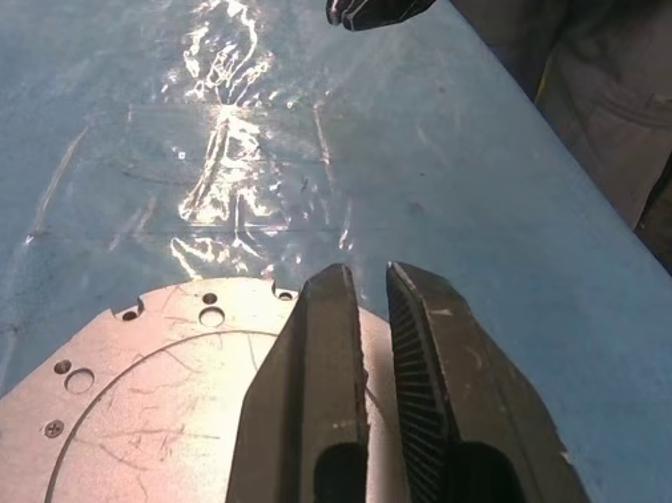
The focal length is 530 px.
Prompt: what is distance of pixel 79,250 to the camera
[mm] Reply in plain English.
Response: From the viewpoint of this photo, pixel 79,250 is 170 millimetres away.

Prompt: Distance, pixel 156,268 to pixel 79,250 in mm? Reply in plain English.
Response: The segment joining pixel 156,268 and pixel 79,250 has a length of 27 millimetres.

Prompt: How far is pixel 626,68 from me, looking through this camera in mm? Reply in plain English.
Response: The depth of pixel 626,68 is 538 millimetres.

